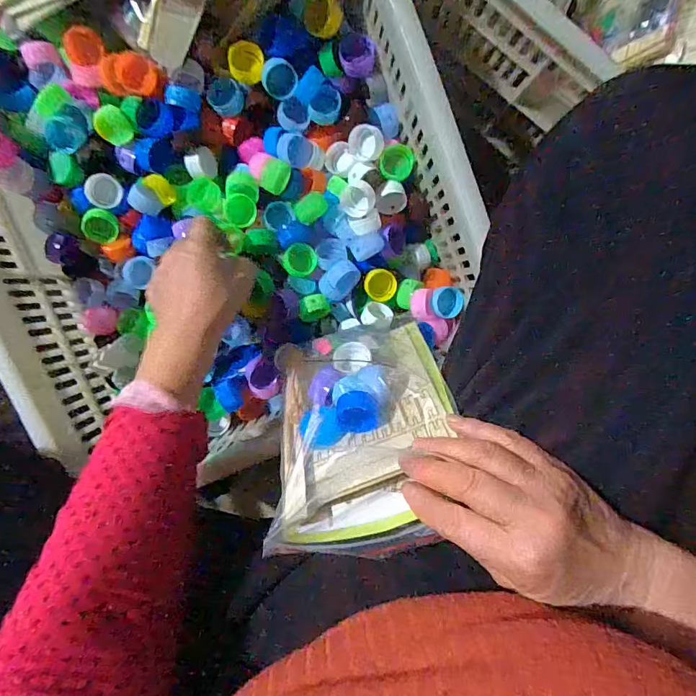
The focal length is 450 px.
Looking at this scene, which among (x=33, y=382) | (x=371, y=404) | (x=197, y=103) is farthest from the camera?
(x=197, y=103)

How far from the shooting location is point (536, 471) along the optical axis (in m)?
0.253

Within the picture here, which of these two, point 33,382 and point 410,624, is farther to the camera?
point 33,382

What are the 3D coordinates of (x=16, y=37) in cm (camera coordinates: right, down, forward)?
(-30.7, -28.8, 41.6)

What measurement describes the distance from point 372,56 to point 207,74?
15.6 cm

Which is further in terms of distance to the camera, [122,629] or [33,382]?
[33,382]

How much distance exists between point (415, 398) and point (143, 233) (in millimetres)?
326

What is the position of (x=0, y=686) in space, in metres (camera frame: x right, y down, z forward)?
(-0.168, 0.163, 0.216)

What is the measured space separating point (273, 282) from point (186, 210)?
0.116 metres

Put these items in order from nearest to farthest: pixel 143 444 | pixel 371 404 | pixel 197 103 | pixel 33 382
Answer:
pixel 143 444 < pixel 371 404 < pixel 33 382 < pixel 197 103

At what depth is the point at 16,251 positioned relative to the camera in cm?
42.9

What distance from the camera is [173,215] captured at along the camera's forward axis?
462 mm

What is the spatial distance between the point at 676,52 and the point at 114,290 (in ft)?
1.871

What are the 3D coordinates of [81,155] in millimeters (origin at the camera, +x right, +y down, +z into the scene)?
(-258, -187, 435)

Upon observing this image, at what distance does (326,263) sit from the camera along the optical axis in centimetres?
46.4

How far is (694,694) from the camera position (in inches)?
6.79

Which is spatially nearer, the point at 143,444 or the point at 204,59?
the point at 143,444

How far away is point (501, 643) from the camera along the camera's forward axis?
19.5 cm

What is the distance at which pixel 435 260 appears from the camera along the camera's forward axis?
1.615 ft

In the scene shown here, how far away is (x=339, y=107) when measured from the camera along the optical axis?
17.35 inches

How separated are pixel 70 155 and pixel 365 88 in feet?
0.958

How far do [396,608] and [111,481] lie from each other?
0.622 ft

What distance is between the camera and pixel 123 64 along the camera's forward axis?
16.13 inches
